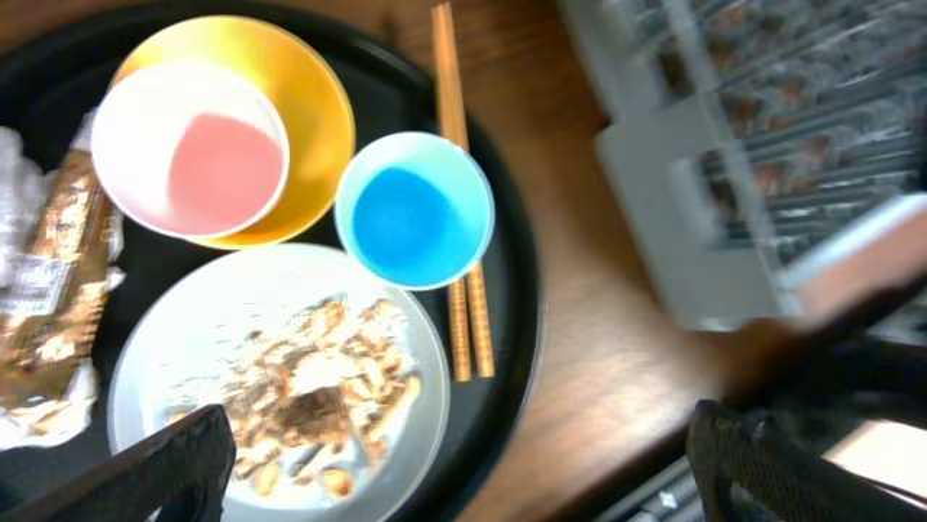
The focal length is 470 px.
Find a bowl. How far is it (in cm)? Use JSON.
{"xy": [189, 132], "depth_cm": 24.6}
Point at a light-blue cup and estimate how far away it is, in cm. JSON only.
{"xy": [413, 196], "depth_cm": 30.7}
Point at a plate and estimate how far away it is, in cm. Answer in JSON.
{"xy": [258, 283], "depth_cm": 28.0}
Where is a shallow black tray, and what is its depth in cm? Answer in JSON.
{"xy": [55, 73], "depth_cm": 25.5}
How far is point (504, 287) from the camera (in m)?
0.330
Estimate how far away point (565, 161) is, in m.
0.348
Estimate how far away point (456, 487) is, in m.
0.312
